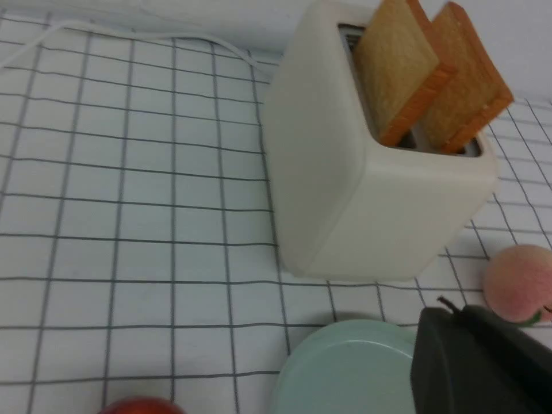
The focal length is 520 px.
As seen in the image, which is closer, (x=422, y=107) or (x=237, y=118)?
(x=422, y=107)

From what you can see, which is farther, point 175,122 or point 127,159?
point 175,122

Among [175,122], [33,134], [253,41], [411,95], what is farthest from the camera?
[253,41]

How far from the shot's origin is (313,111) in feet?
1.451

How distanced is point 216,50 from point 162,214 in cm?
28.8

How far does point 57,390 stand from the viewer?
356 millimetres

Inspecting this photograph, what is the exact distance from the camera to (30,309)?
385 mm

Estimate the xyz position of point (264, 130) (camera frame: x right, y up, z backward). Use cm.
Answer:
(-1.2, 8.3, -56.3)

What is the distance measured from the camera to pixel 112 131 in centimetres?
52.9

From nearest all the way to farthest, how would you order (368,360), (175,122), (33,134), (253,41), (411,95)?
(411,95) < (368,360) < (33,134) < (175,122) < (253,41)

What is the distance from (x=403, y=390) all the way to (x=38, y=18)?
56.4 centimetres

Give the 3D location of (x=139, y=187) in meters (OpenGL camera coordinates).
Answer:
(-0.131, 0.019, -0.493)

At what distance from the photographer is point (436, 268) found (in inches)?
21.66

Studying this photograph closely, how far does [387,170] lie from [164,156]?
0.259 meters

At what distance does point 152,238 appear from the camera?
46.0 centimetres

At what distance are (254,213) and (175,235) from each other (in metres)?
0.087

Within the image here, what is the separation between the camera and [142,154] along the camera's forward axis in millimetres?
521

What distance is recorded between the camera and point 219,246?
0.478m

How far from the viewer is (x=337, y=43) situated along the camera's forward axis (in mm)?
441

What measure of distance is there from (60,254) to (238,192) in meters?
0.184

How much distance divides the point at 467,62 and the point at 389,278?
191 millimetres

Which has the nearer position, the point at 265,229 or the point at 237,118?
the point at 265,229

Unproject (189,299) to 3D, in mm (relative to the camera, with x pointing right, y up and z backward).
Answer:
(-73, -78, -434)
